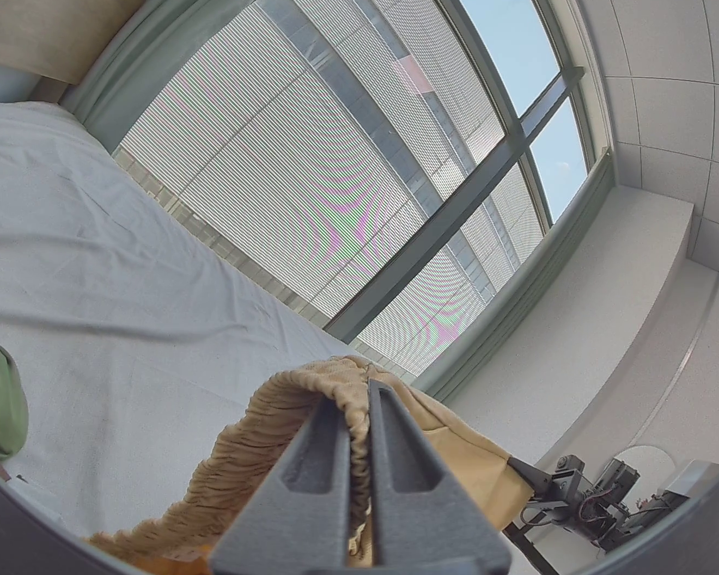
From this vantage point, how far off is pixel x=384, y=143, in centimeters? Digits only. 122.8
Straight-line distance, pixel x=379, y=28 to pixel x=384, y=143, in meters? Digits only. 0.561
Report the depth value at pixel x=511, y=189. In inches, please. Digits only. 65.3
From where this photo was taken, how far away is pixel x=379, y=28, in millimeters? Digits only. 947
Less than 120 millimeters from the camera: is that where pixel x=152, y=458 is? no
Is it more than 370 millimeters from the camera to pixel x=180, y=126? yes
